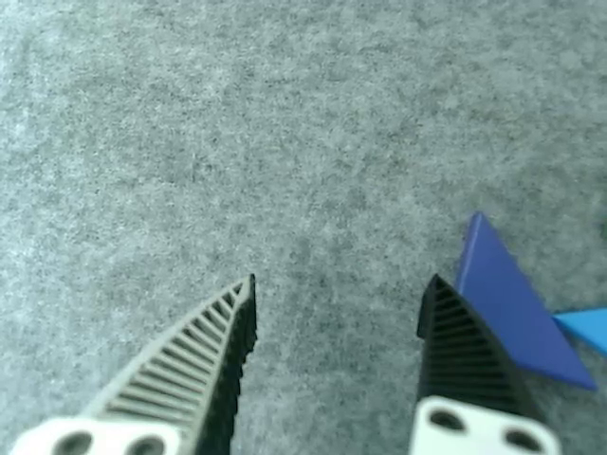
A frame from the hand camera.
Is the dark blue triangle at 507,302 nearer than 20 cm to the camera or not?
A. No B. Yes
B. Yes
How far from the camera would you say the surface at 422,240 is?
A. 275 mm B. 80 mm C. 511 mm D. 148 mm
D. 148 mm
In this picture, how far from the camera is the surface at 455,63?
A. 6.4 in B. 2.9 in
A. 6.4 in
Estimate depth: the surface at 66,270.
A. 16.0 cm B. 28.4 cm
A. 16.0 cm
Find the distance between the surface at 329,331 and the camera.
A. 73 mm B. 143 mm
B. 143 mm
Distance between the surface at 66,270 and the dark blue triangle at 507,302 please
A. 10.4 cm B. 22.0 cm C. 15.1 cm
C. 15.1 cm
